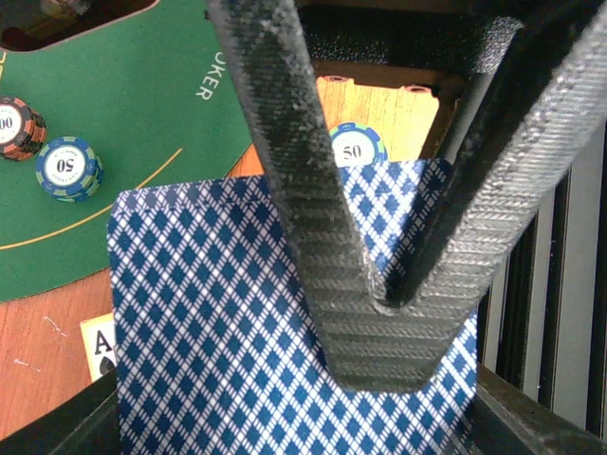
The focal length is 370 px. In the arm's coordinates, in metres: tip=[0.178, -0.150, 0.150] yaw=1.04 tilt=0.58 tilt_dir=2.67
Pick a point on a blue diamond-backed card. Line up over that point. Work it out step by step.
Blue diamond-backed card: pixel (210, 323)
Where the gripper would land: (302, 362)
Offset right in the image ≈ -0.015 m
Offset up in the image ≈ 0.013 m
Image right, in the arm's axes = (cos(yaw), sin(yaw)) = (cos(1.04), sin(1.04)) = (0.506, 0.862)
Image up, in the arm's axes = (-sin(yaw), cos(yaw)) = (-0.862, 0.506)
Move = offset right · image right + offset up · image up = -0.015 · (0.506, 0.862) + 0.013 · (-0.862, 0.506) = (-0.019, -0.006) m
New position = tip + move = (0.178, -0.150) + (-0.019, -0.006) = (0.159, -0.156) m
Distance to move = √((-0.019)² + (-0.006)²) = 0.01992 m
Already lined up (within 0.02 m)? 0.01992 < 0.02, so yes
